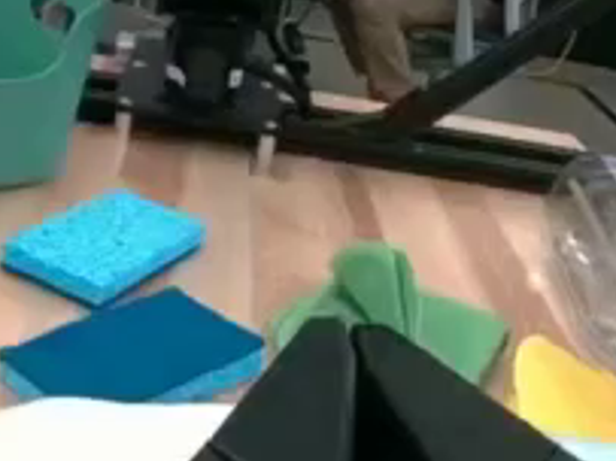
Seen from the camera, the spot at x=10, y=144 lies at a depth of 56.1 centimeters.
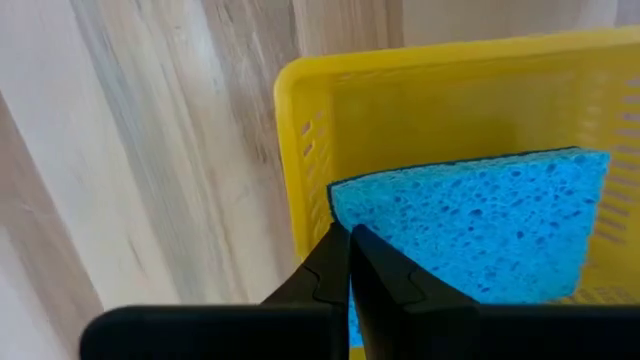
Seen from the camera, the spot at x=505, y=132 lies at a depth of 14.6 centimeters.
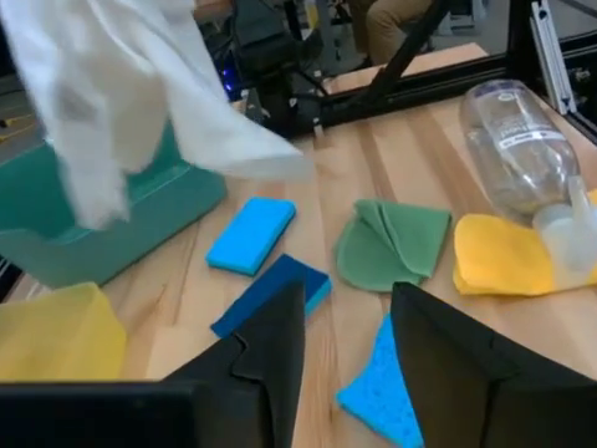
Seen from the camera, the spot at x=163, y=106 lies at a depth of 19.5 centimeters.
